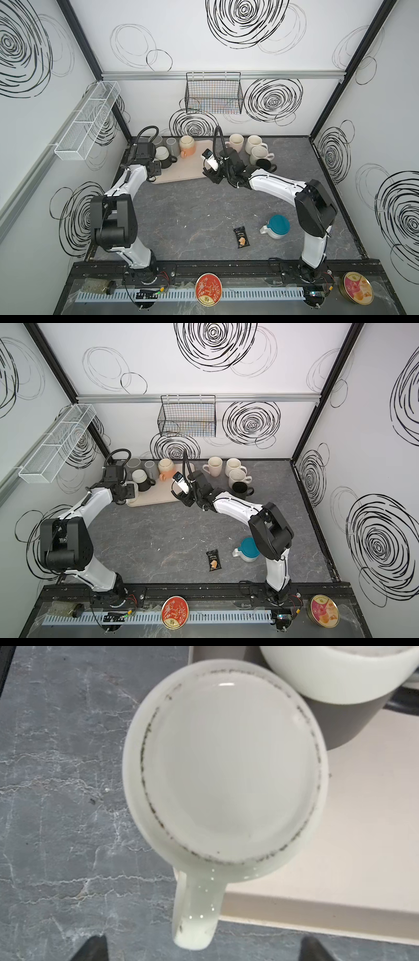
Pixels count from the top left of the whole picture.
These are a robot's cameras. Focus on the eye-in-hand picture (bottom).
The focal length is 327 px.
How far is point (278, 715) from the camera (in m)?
0.128
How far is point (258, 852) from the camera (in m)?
0.120
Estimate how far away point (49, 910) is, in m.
0.214
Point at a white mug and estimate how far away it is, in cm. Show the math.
Position in the image: (224, 770)
Opposite edges: (189, 665), (261, 877)
Size in pixels = sqrt((261 - 189)^2 + (877 - 665)^2) = 224 px
Physical size ≈ 8.0 cm
Distance from the camera = focal length * physical size / size in pixels = 327 * 8.0 / 224 = 11.7 cm
